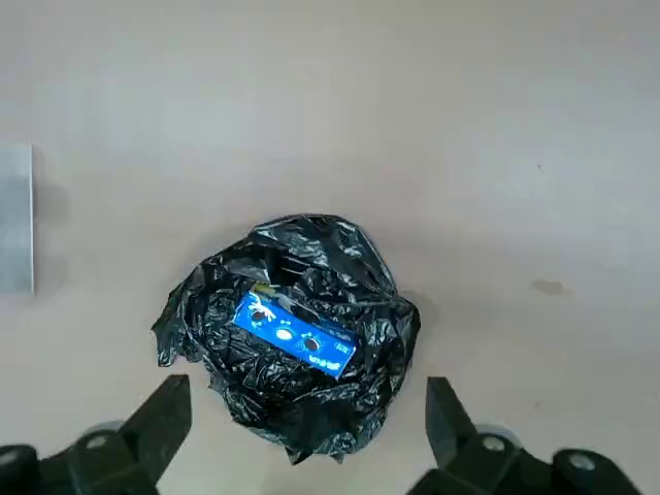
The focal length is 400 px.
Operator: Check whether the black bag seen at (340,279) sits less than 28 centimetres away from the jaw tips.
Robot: Nope
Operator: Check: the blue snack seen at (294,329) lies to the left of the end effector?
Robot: Yep
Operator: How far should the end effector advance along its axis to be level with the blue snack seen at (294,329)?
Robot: Around 403 millimetres forward.
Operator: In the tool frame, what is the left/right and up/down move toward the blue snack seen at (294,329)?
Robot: The gripper should go 52 millimetres left and 110 millimetres down.
